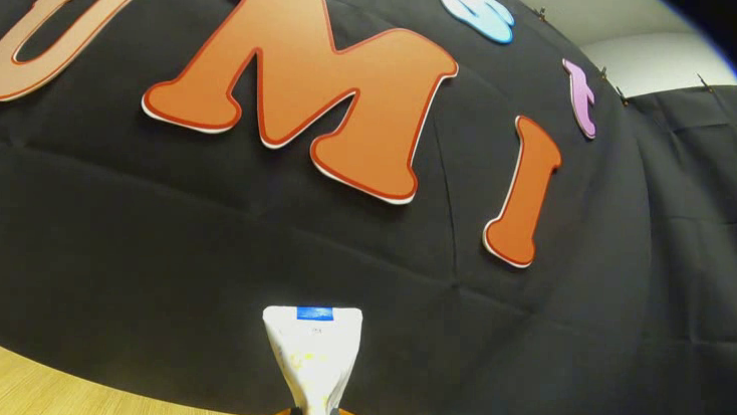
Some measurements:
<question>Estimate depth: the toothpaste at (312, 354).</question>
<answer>Roughly 12.2 centimeters from the viewpoint.</answer>
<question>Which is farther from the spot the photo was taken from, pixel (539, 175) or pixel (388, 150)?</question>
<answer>Farther: pixel (539, 175)</answer>
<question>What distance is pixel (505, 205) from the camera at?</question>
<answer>Around 52.5 centimeters.</answer>
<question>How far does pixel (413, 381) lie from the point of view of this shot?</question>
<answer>45.3 centimeters.</answer>
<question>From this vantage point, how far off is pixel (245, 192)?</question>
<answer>Approximately 34.9 centimeters.</answer>
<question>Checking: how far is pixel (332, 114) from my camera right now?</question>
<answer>Looks like 39.6 centimeters.</answer>
